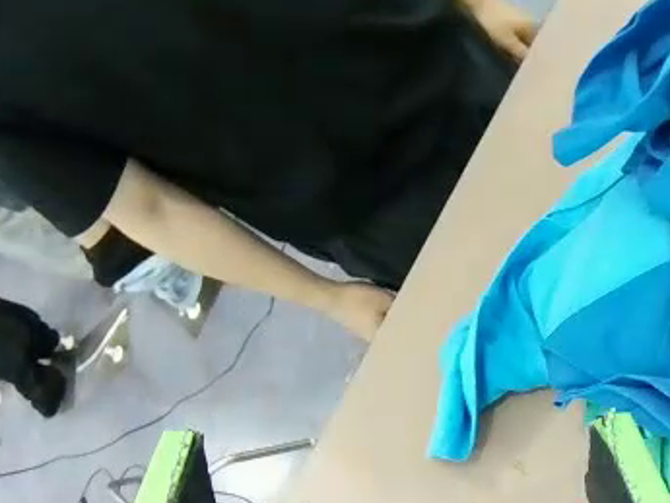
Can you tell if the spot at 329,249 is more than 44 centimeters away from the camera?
yes
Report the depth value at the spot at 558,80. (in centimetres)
~58.8 centimeters
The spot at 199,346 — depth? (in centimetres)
~225.6 centimeters
